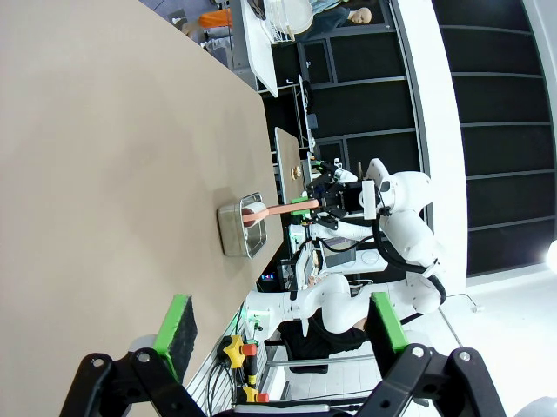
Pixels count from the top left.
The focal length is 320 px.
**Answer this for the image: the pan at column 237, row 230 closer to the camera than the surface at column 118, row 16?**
No

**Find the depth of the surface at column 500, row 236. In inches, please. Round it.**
138 inches

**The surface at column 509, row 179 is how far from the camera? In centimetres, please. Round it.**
337 centimetres

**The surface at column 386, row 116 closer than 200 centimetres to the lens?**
No

